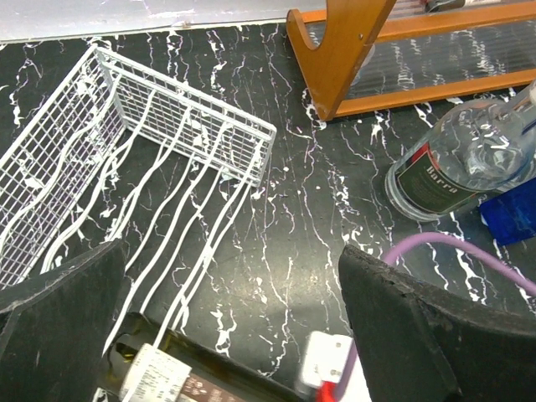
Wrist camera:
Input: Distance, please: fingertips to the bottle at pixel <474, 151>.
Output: roughly 313 millimeters
